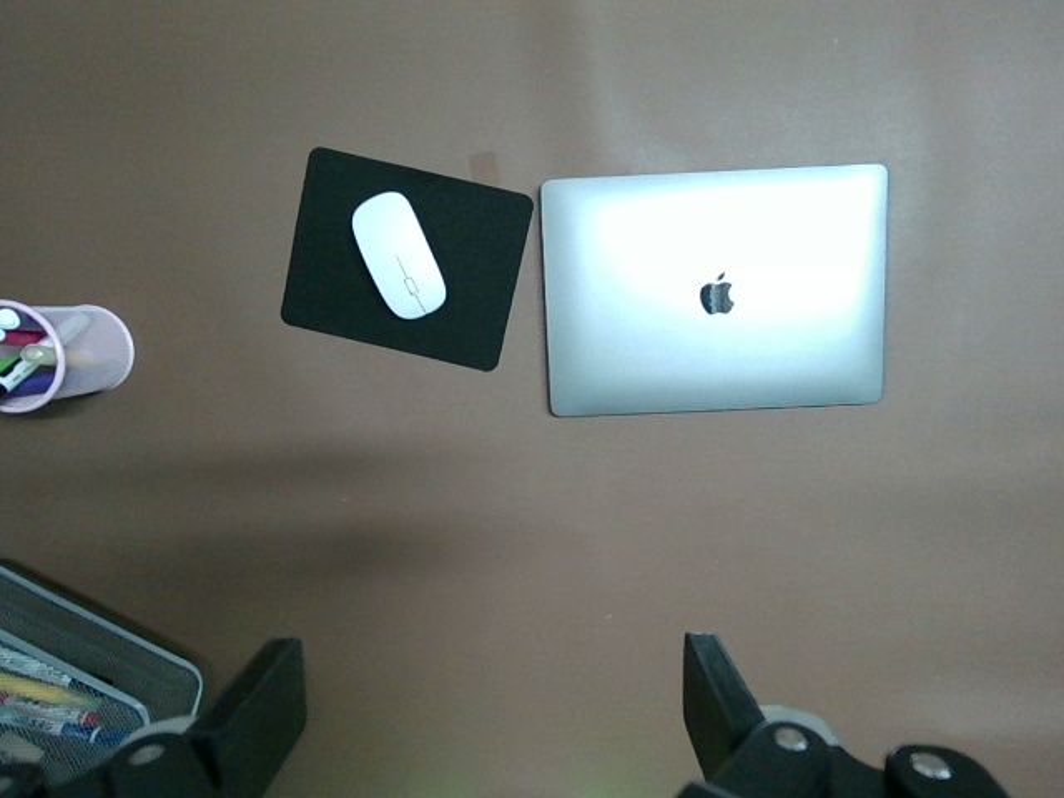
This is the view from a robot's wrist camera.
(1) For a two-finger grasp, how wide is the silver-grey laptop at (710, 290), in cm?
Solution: 20.8 centimetres
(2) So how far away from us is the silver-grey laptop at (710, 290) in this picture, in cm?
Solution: 57.5 centimetres
